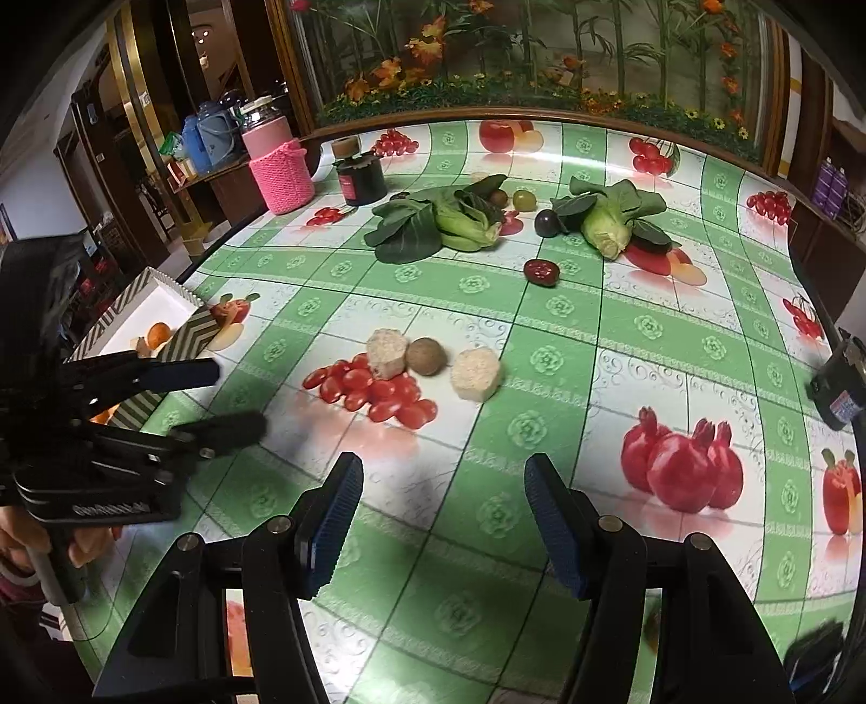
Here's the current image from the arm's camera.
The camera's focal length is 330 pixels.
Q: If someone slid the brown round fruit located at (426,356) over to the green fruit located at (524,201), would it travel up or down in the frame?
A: up
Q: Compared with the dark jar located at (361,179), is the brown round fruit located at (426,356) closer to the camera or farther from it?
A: closer
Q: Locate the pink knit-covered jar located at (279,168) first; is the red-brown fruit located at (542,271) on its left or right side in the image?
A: right
